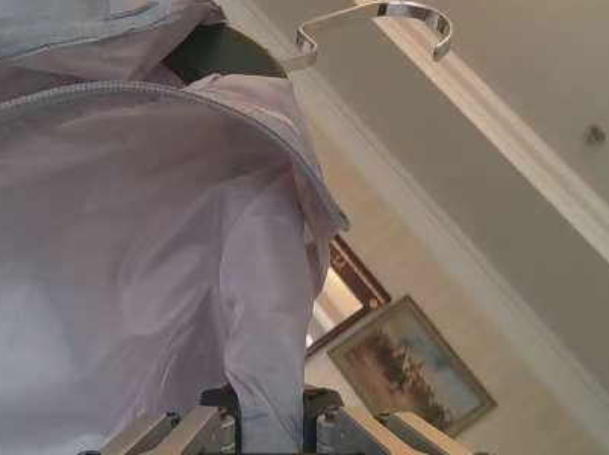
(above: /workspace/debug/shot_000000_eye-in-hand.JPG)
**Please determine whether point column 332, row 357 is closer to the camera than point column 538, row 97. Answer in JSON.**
{"estimate": false}

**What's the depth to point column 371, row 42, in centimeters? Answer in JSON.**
{"estimate_cm": 334}

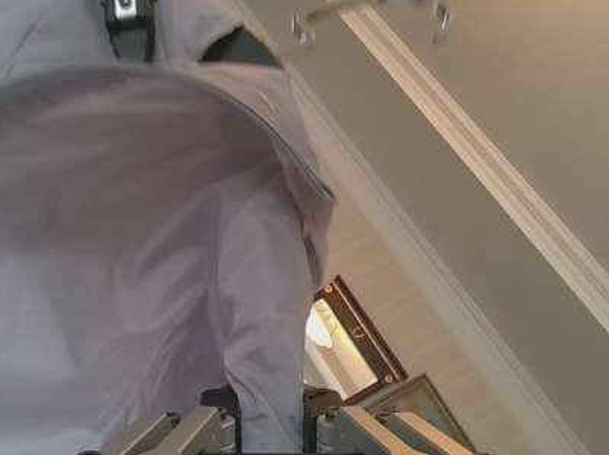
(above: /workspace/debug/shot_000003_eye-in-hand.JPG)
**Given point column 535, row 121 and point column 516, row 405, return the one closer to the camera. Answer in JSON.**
{"estimate": "point column 535, row 121"}

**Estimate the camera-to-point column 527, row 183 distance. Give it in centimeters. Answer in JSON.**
{"estimate_cm": 298}

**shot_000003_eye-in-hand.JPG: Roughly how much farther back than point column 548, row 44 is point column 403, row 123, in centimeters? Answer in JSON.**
{"estimate_cm": 107}

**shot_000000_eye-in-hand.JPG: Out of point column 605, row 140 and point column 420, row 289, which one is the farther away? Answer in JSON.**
{"estimate": "point column 420, row 289"}

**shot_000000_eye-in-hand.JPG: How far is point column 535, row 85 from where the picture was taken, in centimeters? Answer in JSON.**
{"estimate_cm": 269}

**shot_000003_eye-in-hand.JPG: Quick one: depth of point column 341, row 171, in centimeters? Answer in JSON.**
{"estimate_cm": 423}

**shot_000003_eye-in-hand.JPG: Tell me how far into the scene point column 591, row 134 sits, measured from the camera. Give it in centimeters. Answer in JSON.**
{"estimate_cm": 247}

